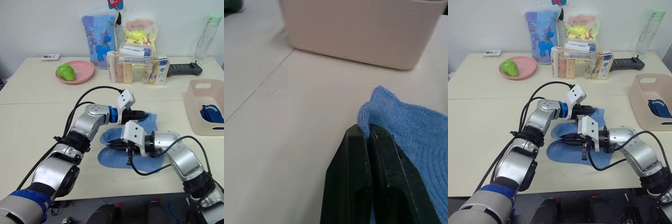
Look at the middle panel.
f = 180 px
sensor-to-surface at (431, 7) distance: 200 mm.
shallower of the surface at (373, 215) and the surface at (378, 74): The surface at (373, 215).
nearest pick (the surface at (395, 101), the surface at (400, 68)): The surface at (395, 101).
